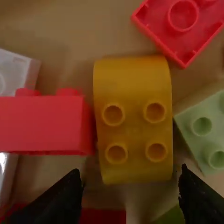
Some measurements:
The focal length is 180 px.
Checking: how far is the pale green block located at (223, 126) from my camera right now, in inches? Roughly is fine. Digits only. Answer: 3
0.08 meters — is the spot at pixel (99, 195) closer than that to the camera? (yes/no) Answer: no
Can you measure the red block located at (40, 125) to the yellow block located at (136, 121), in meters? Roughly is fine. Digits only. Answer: 0.04
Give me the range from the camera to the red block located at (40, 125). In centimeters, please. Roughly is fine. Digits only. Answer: 7
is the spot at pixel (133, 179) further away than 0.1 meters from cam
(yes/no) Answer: no
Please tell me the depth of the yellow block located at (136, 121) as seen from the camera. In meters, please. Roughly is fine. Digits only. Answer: 0.07
